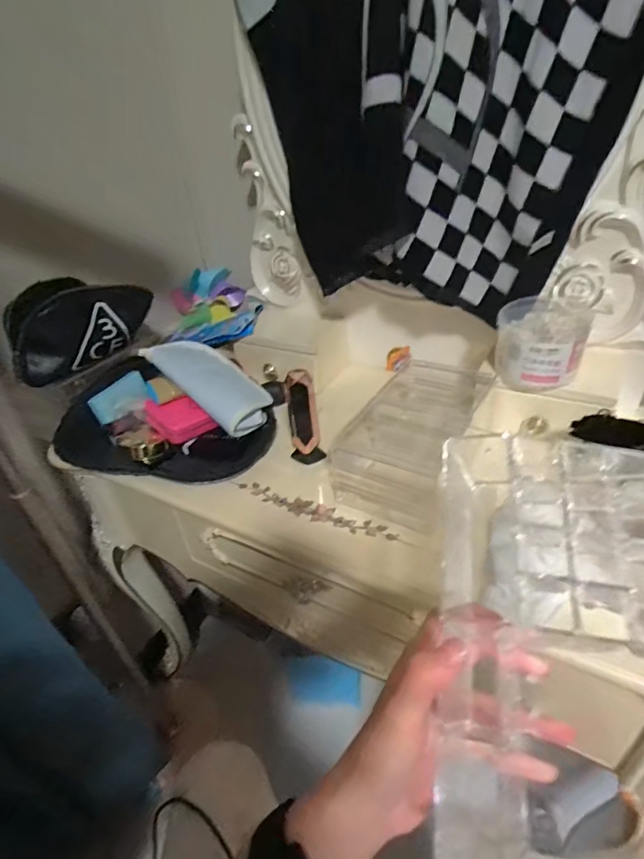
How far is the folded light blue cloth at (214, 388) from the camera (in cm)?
73.4
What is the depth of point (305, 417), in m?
0.643
